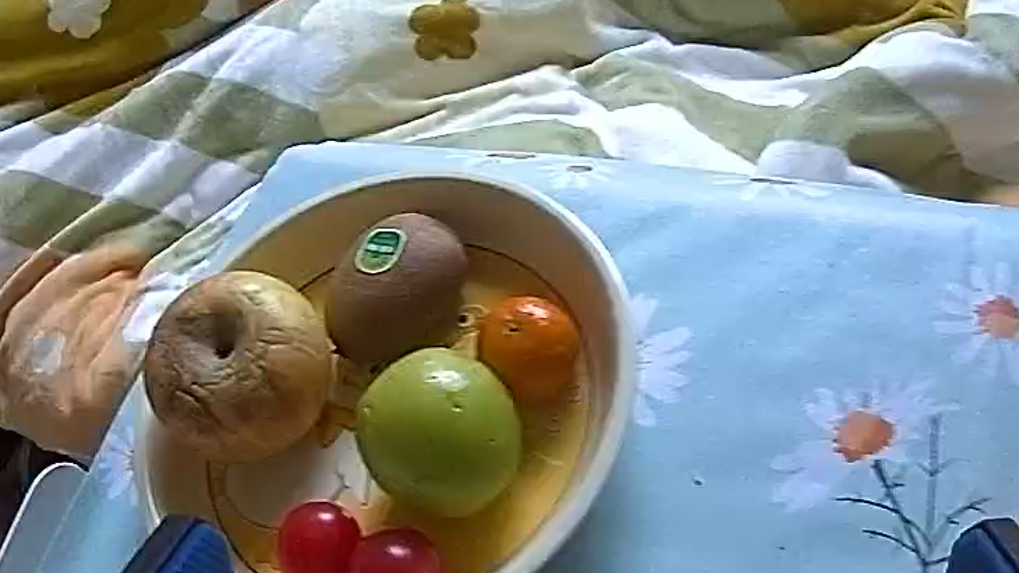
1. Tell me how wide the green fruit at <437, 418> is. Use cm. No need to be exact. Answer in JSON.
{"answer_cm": 5}
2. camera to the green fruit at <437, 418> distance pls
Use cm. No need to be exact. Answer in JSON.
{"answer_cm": 26}
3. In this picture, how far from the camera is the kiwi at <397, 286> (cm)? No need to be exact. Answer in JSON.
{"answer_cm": 32}
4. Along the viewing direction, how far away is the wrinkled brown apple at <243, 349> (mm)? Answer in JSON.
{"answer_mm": 284}
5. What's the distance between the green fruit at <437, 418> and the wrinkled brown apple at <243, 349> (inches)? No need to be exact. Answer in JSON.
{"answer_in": 3}
